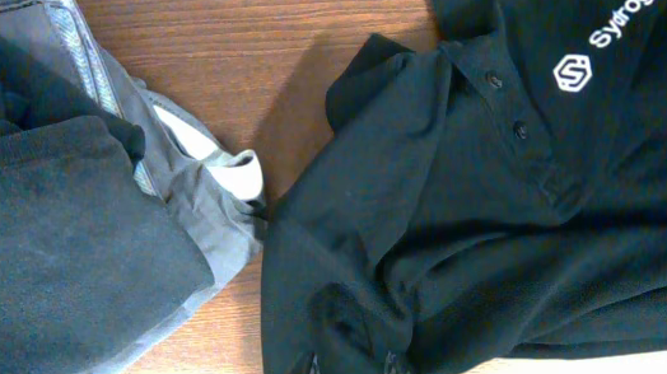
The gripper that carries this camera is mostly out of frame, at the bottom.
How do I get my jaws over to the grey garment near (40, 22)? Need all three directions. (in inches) The fingertips will meet the grey garment near (40, 22) after a gripper-frame move of 6.6 inches to the left, 2.9 inches up and 6.8 inches forward.
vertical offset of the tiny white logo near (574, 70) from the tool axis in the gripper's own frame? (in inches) In the wrist view, the vertical jog that puts the tool tip in line with the tiny white logo near (574, 70) is 1.8 inches up.
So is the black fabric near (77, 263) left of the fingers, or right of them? Relative to the end effector, the black fabric near (77, 263) falls on the left.
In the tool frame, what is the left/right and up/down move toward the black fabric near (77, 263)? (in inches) The sideways and vertical offset from the gripper's axis to the black fabric near (77, 263) is 5.0 inches to the left and 1.0 inches down.
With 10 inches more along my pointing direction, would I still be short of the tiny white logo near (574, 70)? no
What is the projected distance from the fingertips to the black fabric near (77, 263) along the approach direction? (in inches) Measured along the approach axis, the fingertips are short of the black fabric near (77, 263) by 3.5 inches.
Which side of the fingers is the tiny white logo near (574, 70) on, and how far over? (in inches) In the left-right direction, the tiny white logo near (574, 70) is displaced from the claw by 5.6 inches to the right.
